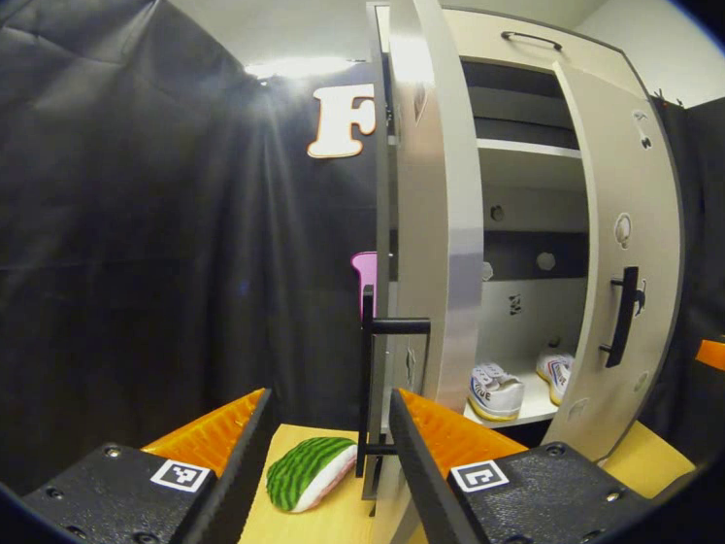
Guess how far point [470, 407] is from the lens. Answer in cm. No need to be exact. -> 45 cm from the camera.
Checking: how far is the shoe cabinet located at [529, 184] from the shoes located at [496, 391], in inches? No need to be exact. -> Roughly 18 in.
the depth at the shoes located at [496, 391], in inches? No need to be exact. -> Approximately 16 in.
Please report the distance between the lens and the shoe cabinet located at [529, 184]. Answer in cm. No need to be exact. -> That's 57 cm.
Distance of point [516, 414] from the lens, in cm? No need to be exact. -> Around 39 cm.
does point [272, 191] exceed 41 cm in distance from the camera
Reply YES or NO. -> YES
